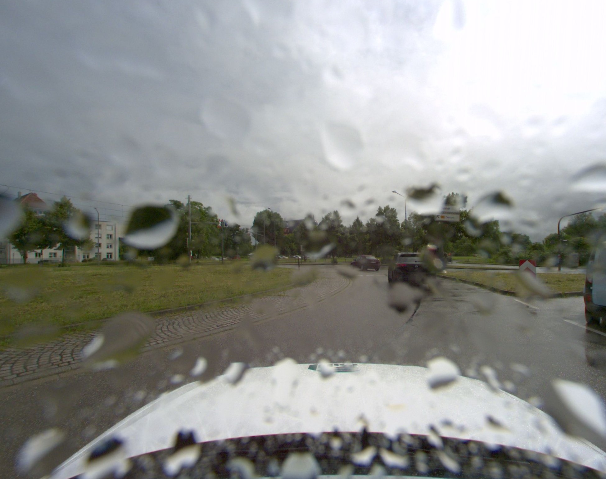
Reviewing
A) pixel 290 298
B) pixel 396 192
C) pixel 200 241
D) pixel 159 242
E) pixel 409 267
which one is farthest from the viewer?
pixel 159 242

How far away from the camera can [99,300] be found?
8260 mm

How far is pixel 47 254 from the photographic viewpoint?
84.5 m

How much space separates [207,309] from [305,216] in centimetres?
5980

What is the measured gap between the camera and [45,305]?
7.50 m

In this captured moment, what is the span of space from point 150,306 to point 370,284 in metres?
9.26

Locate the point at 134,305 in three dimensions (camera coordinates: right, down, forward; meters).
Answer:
(-3.91, 1.53, 7.42)

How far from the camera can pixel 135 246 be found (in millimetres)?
59926

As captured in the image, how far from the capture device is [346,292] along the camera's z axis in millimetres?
10772

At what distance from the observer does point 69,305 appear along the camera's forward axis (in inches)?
298

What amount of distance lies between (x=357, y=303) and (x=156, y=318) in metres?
5.10

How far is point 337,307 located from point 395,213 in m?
41.8

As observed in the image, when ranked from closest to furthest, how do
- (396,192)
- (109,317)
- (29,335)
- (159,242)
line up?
(29,335), (109,317), (396,192), (159,242)

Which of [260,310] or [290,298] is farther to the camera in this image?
[290,298]

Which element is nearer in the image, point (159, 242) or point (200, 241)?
point (200, 241)

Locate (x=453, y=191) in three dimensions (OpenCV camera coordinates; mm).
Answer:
(19234, -6098, 37015)

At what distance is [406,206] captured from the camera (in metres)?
21.2

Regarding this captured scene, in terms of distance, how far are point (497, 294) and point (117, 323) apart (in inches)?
456

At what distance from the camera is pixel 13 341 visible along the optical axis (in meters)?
5.03

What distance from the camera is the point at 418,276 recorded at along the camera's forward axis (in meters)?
11.7

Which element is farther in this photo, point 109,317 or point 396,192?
point 396,192

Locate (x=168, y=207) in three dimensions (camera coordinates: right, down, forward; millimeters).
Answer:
(-28080, -6672, 66928)

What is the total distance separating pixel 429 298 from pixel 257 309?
5.51m
